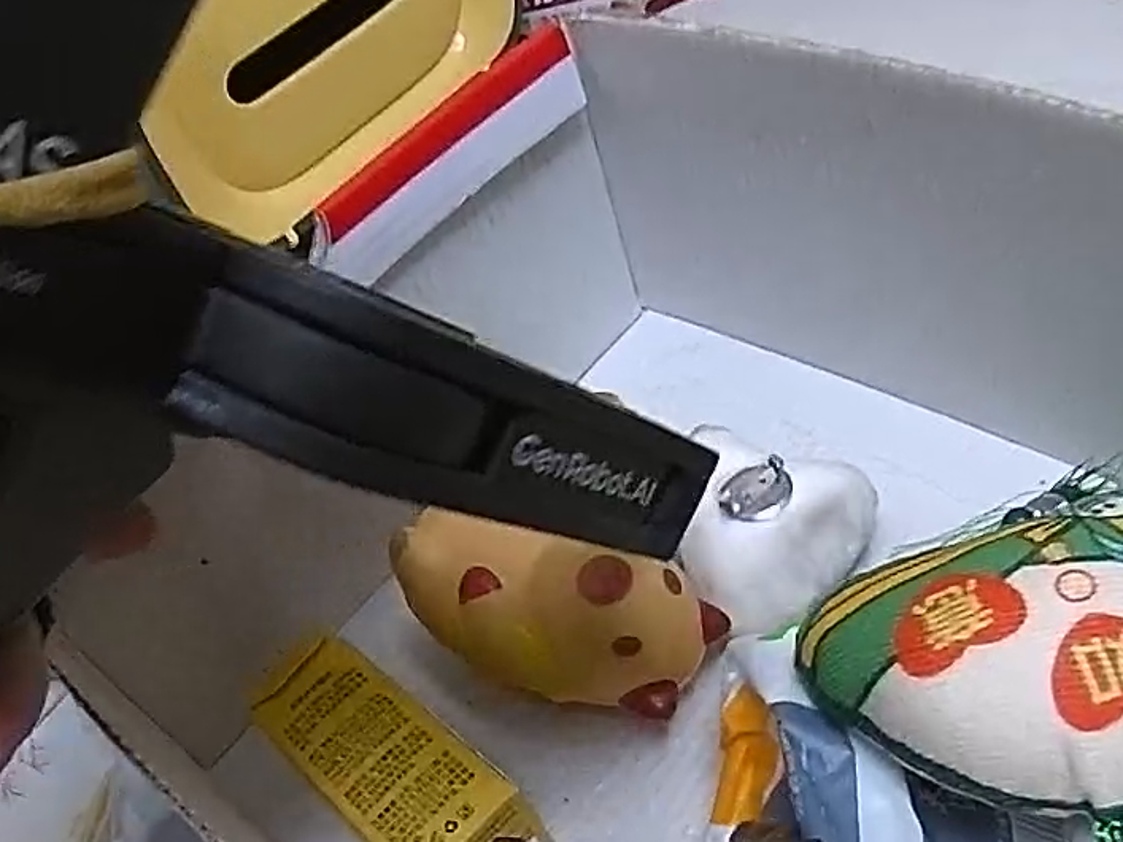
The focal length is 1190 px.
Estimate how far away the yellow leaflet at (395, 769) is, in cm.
26.2
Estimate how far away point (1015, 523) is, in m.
0.206
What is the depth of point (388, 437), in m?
0.126
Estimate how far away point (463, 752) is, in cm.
25.0
